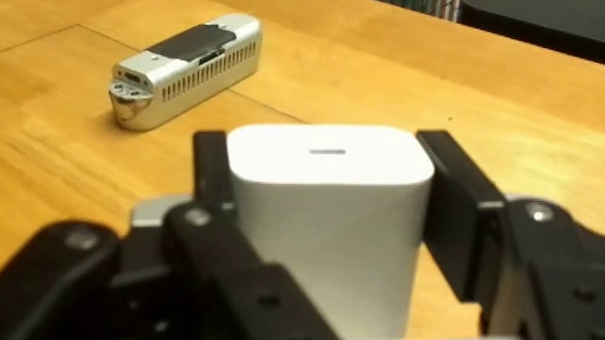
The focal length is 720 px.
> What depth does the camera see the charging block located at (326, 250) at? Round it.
around 15 centimetres
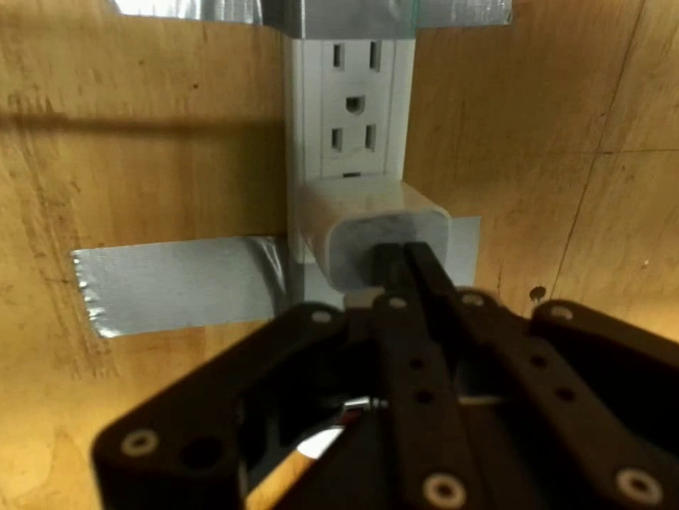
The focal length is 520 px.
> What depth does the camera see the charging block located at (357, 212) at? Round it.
around 17 centimetres
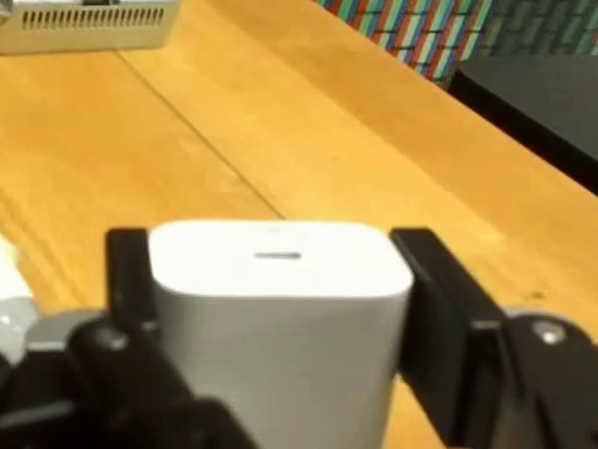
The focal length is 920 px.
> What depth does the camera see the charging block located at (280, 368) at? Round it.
around 15 centimetres
